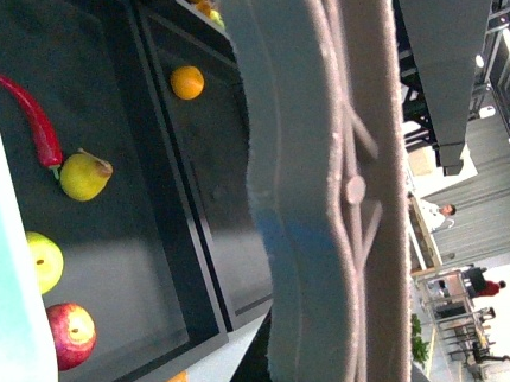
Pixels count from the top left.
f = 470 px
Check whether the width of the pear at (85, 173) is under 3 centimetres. no
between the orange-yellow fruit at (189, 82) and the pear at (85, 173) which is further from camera the orange-yellow fruit
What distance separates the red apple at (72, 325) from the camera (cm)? 57.7 centimetres
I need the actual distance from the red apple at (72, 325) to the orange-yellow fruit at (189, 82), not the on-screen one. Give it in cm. 74.4 centimetres
